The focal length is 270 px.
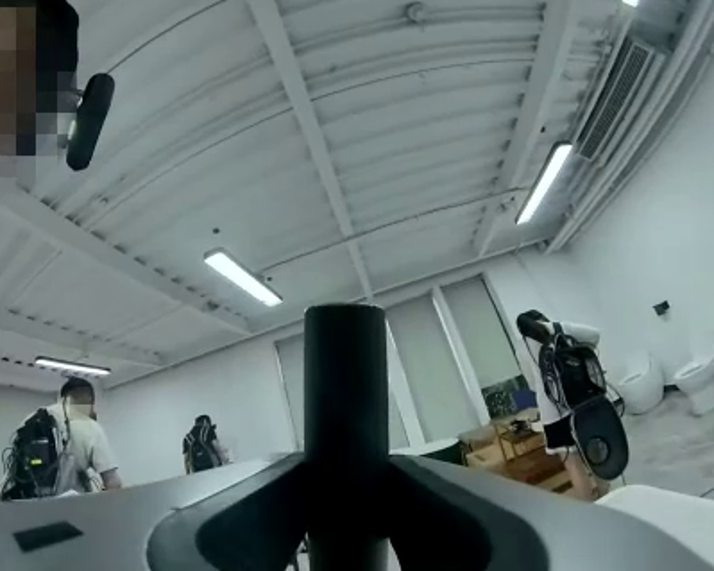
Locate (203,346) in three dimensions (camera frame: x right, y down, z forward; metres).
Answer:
(-2.699, 1.012, 4.246)

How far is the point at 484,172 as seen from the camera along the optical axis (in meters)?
2.635

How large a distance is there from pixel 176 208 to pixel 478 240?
367.7 cm

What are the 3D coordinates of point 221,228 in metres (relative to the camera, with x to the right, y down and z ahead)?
(-1.224, -0.544, 2.305)

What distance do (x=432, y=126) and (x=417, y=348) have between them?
298.2cm

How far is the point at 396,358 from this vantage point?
12.778 feet

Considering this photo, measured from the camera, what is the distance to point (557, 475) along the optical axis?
1588 mm

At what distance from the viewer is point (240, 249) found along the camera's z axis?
104.15 inches

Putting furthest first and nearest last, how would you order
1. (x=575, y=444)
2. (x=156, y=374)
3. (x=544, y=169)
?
(x=156, y=374), (x=544, y=169), (x=575, y=444)

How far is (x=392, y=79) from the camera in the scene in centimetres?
160.3

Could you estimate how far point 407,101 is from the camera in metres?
1.777

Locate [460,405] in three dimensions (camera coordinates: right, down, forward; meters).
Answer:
(1.522, 1.699, 3.533)

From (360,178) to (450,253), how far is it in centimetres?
226.4

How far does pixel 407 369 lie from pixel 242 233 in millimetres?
2903

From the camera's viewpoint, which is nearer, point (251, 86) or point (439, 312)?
point (251, 86)

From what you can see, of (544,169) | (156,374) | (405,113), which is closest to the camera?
(405,113)

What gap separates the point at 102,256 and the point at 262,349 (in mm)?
2908

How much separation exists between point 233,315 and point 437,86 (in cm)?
367.0

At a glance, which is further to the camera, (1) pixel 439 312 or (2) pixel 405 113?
(1) pixel 439 312

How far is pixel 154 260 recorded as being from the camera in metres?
2.308

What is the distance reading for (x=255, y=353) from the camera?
4273 millimetres

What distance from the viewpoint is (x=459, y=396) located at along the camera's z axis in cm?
359.1
